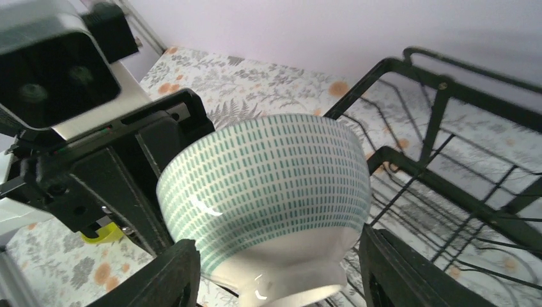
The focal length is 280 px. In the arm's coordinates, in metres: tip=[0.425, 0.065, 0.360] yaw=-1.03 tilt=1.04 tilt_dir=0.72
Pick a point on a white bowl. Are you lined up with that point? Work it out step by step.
White bowl: at (264, 190)
Where the gripper would land if it went straight down: (283, 257)
Gap right in the picture ≈ -0.002 m
Gap up in the picture ≈ 0.021 m
Picture right, in the arm's axes = (cos(yaw), sin(yaw)) = (cos(-1.03), sin(-1.03)) = (0.515, -0.857)
Picture up, in the arm's axes = (-sin(yaw), cos(yaw)) = (0.857, 0.515)
Move = gap right × picture right + gap up × picture up = -0.002 × (0.515, -0.857) + 0.021 × (0.857, 0.515) = (0.017, 0.013) m
New position = tip + move = (0.425, 0.065) + (0.017, 0.013) = (0.442, 0.078) m
Distance to move = √(0.017² + 0.013²) = 0.021 m
Lined up (within 0.02 m)? 0.021 ≥ 0.02, so no
